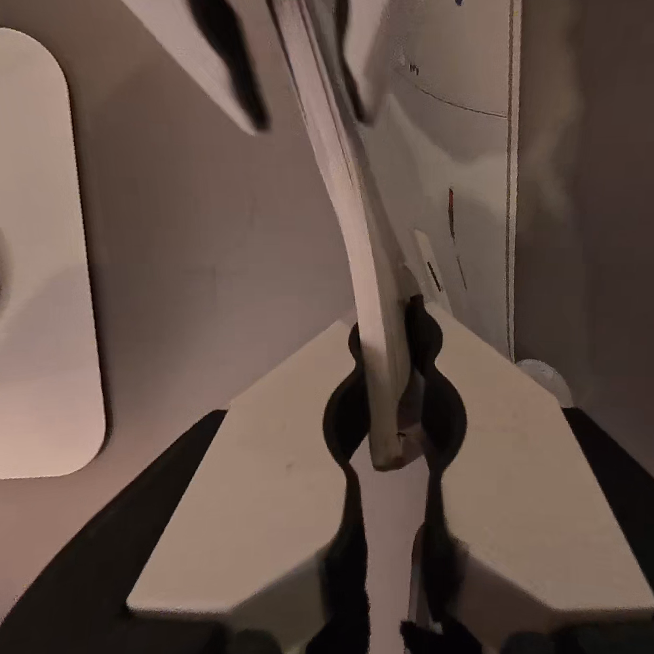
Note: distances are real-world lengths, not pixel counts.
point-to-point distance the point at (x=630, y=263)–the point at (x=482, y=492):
251 millimeters
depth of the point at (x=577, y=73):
268 millimeters
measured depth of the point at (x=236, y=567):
68 millimeters
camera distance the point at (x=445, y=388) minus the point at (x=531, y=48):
-172 millimeters
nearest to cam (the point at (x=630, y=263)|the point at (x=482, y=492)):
the point at (x=482, y=492)
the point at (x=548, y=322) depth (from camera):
278 millimeters
